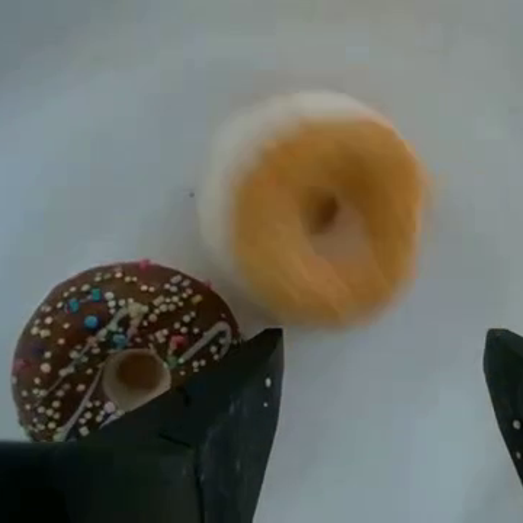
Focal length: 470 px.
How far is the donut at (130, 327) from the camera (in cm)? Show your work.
Actual span: about 3.7 cm
Opposite edges: (13, 390), (210, 287)
Span in pixels = sqrt((210 - 13)^2 + (390 - 287)^2) = 222 px
Distance from the camera = focal length * actual span / span in pixels = 470 * 3.7 / 222 = 7.8 cm
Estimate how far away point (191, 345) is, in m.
0.081
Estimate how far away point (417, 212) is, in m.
0.096
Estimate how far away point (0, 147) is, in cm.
8.6
